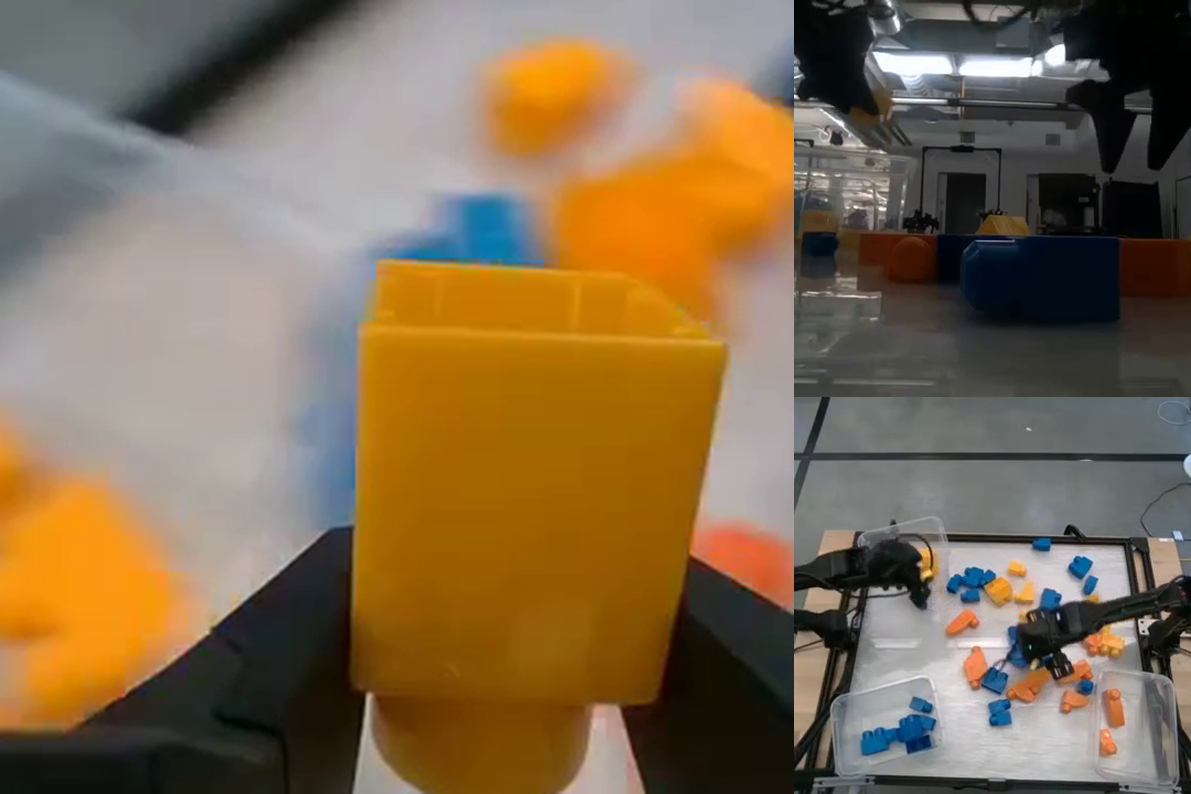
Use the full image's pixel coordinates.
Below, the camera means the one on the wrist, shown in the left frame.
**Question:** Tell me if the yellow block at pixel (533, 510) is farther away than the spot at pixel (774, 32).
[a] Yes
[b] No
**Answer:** b

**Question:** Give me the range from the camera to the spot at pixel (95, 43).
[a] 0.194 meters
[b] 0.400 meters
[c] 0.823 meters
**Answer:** b

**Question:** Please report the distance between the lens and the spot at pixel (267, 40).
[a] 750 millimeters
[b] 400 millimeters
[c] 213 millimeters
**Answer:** b

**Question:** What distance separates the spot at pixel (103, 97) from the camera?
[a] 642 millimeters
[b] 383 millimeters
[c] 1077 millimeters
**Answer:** b

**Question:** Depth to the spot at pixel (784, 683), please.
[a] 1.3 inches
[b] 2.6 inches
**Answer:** b

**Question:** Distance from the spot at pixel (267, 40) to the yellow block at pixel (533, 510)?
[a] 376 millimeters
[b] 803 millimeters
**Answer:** a

